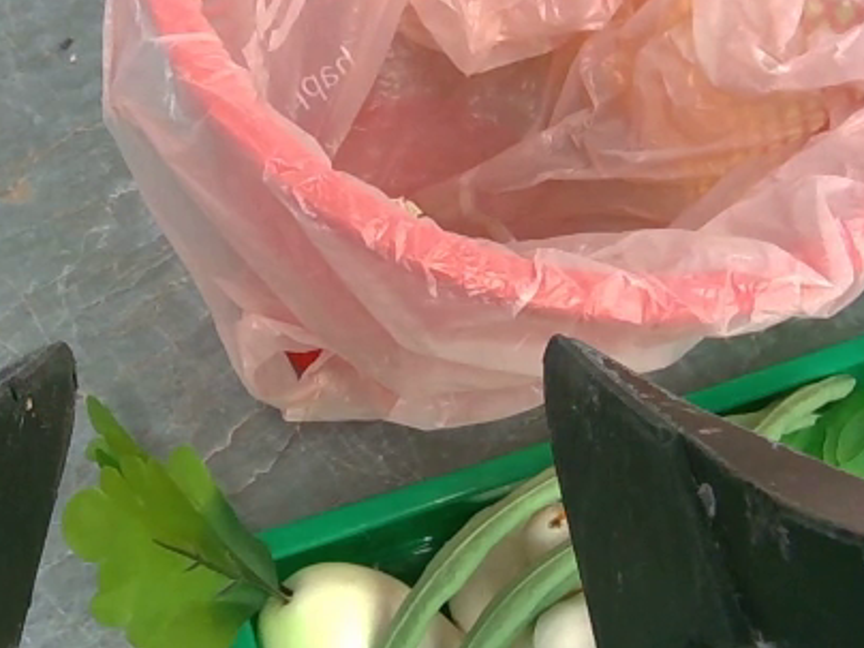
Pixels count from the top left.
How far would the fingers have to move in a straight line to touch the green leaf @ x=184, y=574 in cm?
Around 14.8 centimetres.
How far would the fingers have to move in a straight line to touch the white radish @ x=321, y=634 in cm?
Around 17.4 centimetres.
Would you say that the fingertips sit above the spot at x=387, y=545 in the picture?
Yes.
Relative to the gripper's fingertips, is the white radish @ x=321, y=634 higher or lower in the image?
Lower.
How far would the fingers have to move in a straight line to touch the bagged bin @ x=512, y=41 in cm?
Around 24.1 centimetres.
